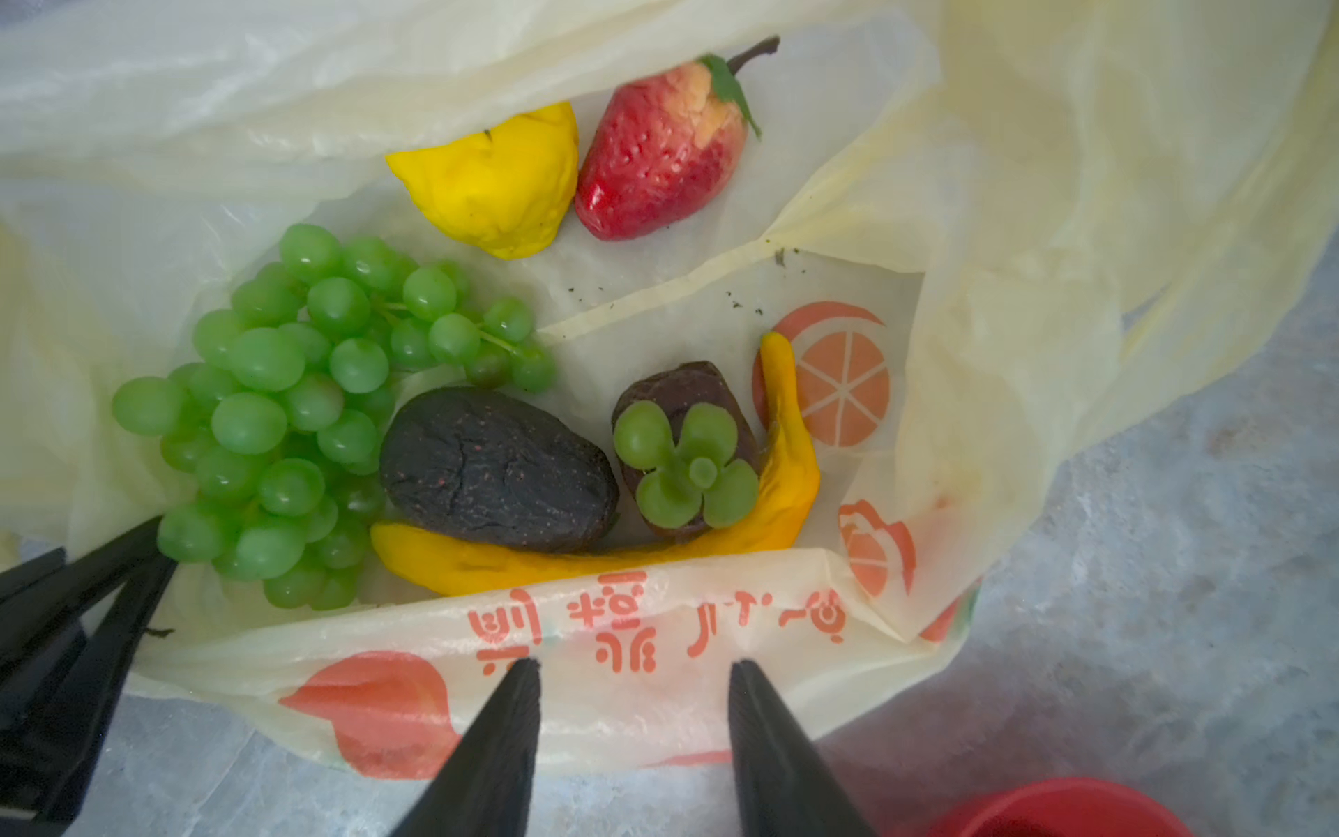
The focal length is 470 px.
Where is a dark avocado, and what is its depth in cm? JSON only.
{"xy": [500, 472], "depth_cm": 16.2}
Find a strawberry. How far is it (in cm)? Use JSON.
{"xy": [660, 151], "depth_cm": 16.8}
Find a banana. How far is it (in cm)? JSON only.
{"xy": [786, 465], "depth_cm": 18.3}
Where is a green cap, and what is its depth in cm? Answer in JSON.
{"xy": [681, 448], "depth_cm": 14.9}
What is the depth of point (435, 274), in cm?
17.4
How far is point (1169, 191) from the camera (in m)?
0.095
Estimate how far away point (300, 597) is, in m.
0.171
